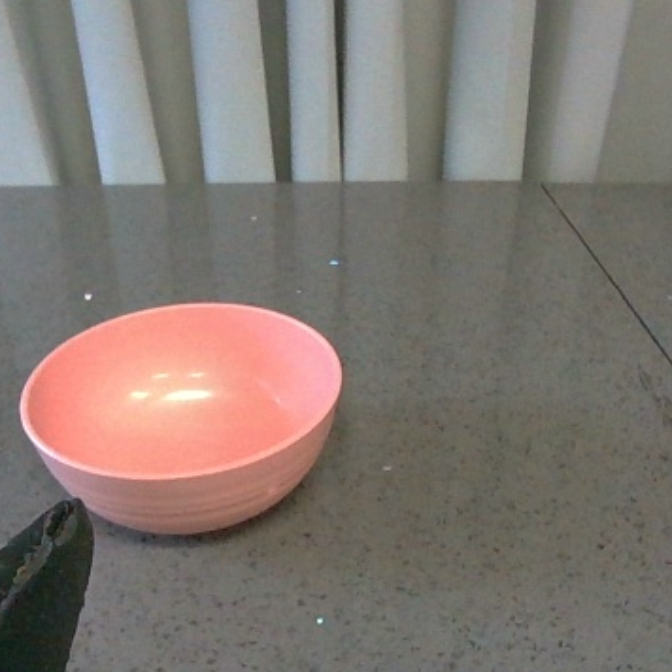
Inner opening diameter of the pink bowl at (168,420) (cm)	13.1
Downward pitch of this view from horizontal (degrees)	30
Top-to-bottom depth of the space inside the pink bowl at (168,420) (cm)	5.6
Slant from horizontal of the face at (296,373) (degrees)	81
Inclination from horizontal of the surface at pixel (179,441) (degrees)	7
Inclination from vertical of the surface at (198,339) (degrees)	12
